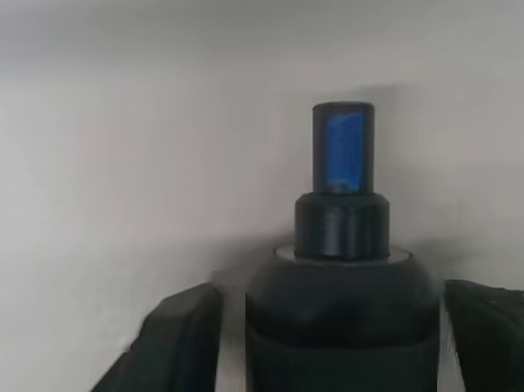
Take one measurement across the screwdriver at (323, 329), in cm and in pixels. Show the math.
Actual size ≈ 3.4 cm
Opposite edges: (246, 329), (439, 329)
Size in the image = 439 - 246 = 193 px
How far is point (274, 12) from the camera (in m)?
0.096
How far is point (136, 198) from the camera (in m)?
0.104
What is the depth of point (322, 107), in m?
0.091
